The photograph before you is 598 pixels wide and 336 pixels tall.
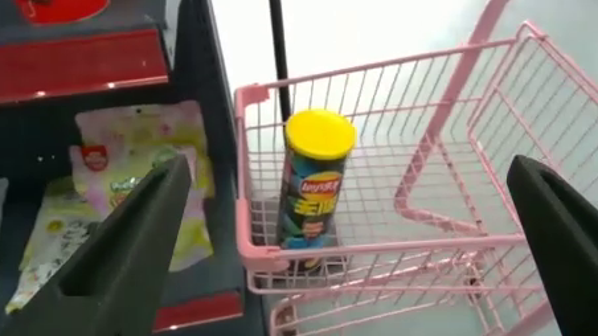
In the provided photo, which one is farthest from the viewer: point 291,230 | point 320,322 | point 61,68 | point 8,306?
point 320,322

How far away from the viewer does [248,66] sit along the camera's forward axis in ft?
6.47

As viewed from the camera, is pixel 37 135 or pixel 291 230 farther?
pixel 37 135

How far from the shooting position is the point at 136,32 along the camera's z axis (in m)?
0.33

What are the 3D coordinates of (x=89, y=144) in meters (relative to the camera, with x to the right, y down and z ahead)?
(-0.300, -0.032, 0.630)

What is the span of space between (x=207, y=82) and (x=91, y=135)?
196 millimetres

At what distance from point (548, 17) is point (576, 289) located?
8.648ft

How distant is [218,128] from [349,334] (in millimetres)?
634

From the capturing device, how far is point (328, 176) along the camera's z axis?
1.354 ft

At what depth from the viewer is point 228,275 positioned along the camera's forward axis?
26.23 inches

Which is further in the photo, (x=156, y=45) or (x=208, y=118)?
(x=208, y=118)

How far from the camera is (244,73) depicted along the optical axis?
76.40 inches

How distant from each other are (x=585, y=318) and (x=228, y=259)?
0.63 meters

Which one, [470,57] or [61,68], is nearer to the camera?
[61,68]

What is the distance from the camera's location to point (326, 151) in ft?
1.29

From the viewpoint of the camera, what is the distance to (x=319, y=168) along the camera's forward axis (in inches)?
15.82

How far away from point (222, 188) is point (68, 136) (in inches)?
11.19

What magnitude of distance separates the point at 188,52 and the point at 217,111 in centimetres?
11.5

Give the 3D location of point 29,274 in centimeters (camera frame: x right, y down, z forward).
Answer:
(-40.2, 16.0, 64.9)

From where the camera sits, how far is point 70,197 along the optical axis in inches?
29.73

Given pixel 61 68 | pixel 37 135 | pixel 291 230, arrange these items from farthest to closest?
pixel 37 135 → pixel 291 230 → pixel 61 68

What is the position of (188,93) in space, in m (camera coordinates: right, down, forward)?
(-0.182, -0.122, 0.727)

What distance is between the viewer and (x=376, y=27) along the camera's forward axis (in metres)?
2.21
